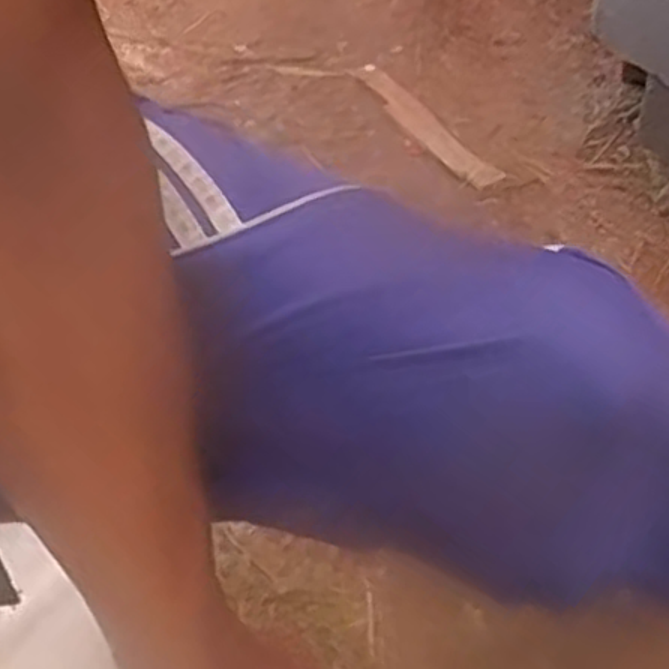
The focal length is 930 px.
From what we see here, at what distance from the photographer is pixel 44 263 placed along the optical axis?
270 millimetres

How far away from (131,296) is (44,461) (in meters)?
0.067

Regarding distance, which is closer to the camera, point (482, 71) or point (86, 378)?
point (86, 378)

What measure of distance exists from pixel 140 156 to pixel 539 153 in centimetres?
83.3

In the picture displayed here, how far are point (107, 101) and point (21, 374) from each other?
8.7cm

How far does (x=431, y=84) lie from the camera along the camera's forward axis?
1158mm

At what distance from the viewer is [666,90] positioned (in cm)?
93.3

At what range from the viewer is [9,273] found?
0.888ft

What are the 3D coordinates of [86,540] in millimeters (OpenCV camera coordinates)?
(-85, 71, 334)

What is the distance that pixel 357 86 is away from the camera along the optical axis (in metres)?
1.170

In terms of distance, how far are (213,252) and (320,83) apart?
35.72 inches

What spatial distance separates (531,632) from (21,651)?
369 mm

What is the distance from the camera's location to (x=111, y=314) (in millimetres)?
284

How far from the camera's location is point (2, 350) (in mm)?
287

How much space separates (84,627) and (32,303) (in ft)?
1.043

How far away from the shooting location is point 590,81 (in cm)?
113.4

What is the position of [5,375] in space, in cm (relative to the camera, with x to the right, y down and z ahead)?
(-9.9, 1.2, 29.1)

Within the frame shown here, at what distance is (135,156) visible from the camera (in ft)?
0.908

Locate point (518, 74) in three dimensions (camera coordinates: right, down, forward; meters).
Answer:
(0.234, -0.332, 1.150)
